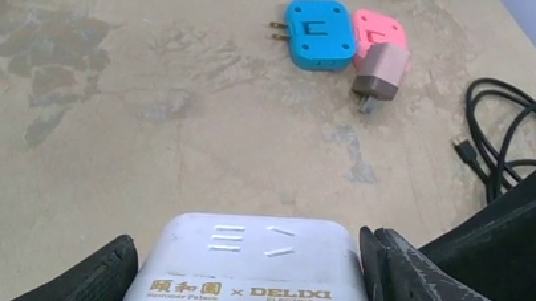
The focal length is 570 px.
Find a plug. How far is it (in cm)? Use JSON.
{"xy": [380, 78], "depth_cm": 47.2}
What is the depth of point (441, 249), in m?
0.164
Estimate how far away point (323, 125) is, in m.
0.474
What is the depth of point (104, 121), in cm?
38.6
